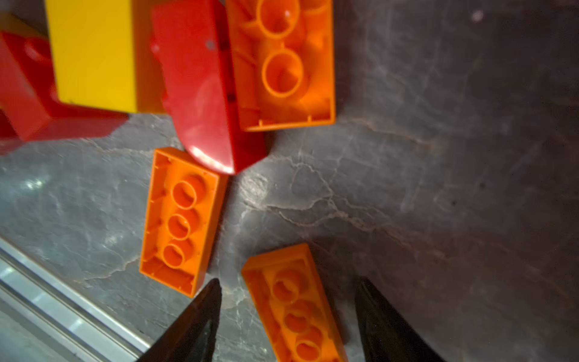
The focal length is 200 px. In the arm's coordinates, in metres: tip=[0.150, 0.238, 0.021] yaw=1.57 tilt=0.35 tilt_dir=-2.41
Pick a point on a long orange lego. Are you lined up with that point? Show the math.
Long orange lego: at (280, 274)
Going straight down, the gripper lands at: (283, 292)
Error right in the image ≈ -0.001 m
Error up in the image ≈ 0.010 m
Image right, in the arm's axes = (cos(yaw), sin(yaw)) = (cos(1.57), sin(1.57)) = (0.001, 1.000)
Image up, in the arm's axes = (-sin(yaw), cos(yaw)) = (-1.000, 0.001)
Move = error right × image right + error up × image up = -0.001 × (0.001, 1.000) + 0.010 × (-1.000, 0.001) = (-0.010, -0.001) m
Target = tip + move = (0.150, 0.238) + (-0.010, -0.001) = (0.140, 0.237) m
Distance to move = √((-0.010)² + (-0.001)²) = 0.010 m
Lined up (within 0.02 m)? 0.010 < 0.02, so yes
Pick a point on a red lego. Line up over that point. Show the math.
Red lego: at (190, 46)
Going straight down, the gripper lands at: (283, 292)
Error right in the image ≈ -0.022 m
Error up in the image ≈ 0.091 m
Image right, in the arm's axes = (cos(yaw), sin(yaw)) = (cos(1.57), sin(1.57)) = (0.001, 1.000)
Image up, in the arm's axes = (-sin(yaw), cos(yaw)) = (-1.000, 0.001)
Move = error right × image right + error up × image up = -0.022 × (0.001, 1.000) + 0.091 × (-1.000, 0.001) = (-0.091, -0.022) m
Target = tip + move = (0.150, 0.238) + (-0.091, -0.022) = (0.059, 0.216) m
Distance to move = √((-0.091)² + (-0.022)²) = 0.094 m
Lined up before the move (within 0.02 m)? 0.094 ≥ 0.02, so no
